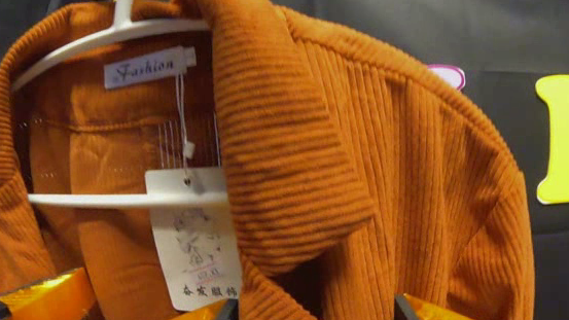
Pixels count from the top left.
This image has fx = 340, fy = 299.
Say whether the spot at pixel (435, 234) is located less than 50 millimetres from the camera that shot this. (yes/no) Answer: No
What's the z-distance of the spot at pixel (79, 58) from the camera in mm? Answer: Approximately 154 millimetres
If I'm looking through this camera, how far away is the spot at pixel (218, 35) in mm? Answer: Approximately 113 millimetres
